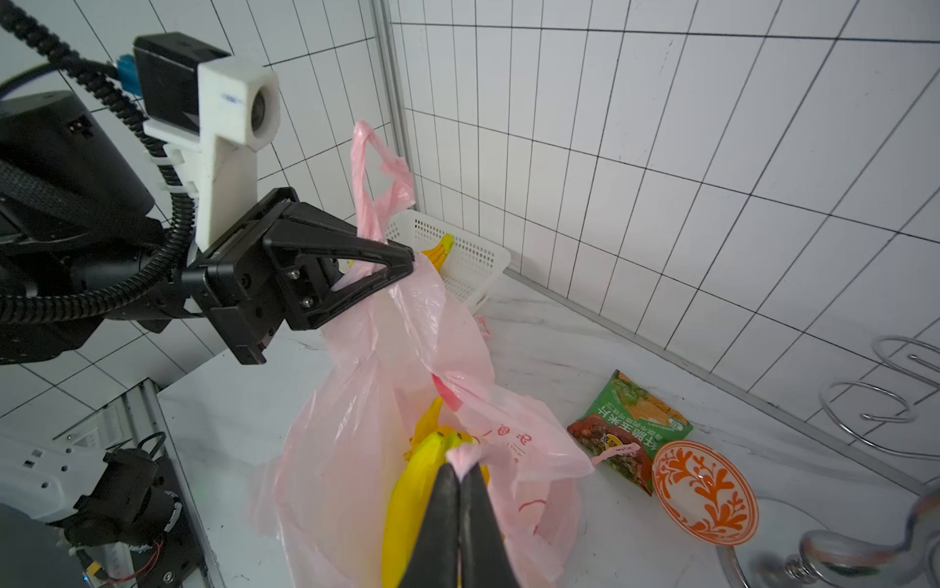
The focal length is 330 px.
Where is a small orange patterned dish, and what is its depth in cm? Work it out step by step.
Pixel: (704, 494)
Edge pixels: (676, 523), (733, 465)
Size in pixels = √((733 − 676)² + (523 − 465)²) = 81 px
Actual size ≈ 10.5 cm
Depth = focal length × actual size / size in pixels = 330 × 10.5 / 81 = 42.8 cm
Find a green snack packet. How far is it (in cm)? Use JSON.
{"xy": [630, 427], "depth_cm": 50.1}
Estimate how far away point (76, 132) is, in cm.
16.4
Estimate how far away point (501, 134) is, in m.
0.677
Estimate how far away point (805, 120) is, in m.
0.376
